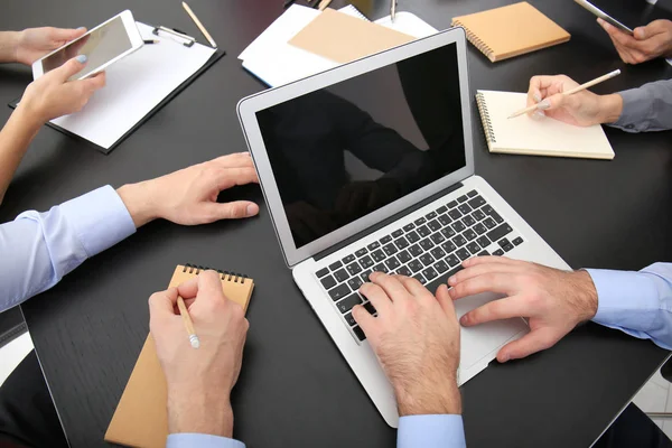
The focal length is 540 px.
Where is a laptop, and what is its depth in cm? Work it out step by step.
Pixel: (385, 193)
Opposite edges: (342, 65), (459, 381)
Span in the image = sqrt((459 - 342)**2 + (381 - 65)**2) = 337 px
Physical span ~ 38.0 cm
Distance = focal length * physical span / span in the image = 540 * 38.0 / 337 = 60.9 cm
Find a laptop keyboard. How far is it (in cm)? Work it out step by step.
Pixel: (420, 251)
Opposite edges: (328, 291), (501, 217)
Span in the image = sqrt((501 - 328)**2 + (291 - 217)**2) = 188 px
Physical span ~ 21.8 cm
Distance = focal length * physical span / span in the image = 540 * 21.8 / 188 = 62.6 cm
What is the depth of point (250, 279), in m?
0.613
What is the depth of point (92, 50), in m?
0.779
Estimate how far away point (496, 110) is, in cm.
76.5
